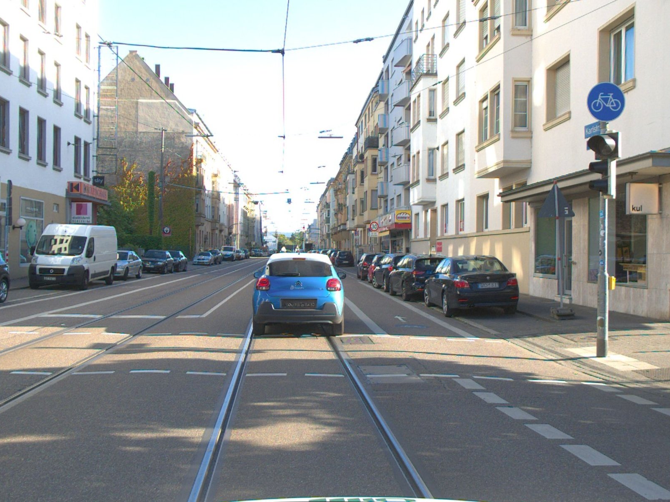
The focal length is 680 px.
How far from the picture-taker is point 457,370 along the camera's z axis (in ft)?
29.5

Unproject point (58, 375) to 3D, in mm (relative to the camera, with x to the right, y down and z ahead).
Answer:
(-3392, 1463, 8259)

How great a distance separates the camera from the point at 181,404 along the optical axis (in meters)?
6.78

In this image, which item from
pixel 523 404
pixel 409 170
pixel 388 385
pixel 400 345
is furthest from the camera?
pixel 409 170

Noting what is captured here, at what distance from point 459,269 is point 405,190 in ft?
107

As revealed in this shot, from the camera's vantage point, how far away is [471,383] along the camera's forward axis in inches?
317

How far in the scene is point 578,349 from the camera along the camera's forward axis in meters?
11.3

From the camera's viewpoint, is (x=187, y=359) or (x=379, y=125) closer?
(x=187, y=359)

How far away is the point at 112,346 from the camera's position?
10.9 m

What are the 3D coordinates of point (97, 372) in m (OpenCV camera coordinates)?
(-3.05, 1.48, 8.65)

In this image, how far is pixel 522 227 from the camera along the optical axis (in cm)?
2336

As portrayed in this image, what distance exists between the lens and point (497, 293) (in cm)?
1655

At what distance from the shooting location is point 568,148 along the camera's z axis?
64.0ft

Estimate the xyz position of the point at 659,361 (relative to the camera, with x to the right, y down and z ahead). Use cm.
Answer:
(477, 155, 1002)

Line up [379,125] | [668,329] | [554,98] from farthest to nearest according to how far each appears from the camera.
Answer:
[379,125] > [554,98] > [668,329]

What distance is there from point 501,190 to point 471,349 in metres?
15.8

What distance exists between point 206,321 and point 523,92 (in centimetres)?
1401

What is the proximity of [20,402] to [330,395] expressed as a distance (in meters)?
3.21

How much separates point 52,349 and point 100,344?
0.81 m

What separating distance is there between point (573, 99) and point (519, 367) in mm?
12908

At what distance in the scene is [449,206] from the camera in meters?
34.8

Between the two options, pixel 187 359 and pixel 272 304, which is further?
pixel 272 304

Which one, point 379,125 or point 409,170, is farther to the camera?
point 379,125
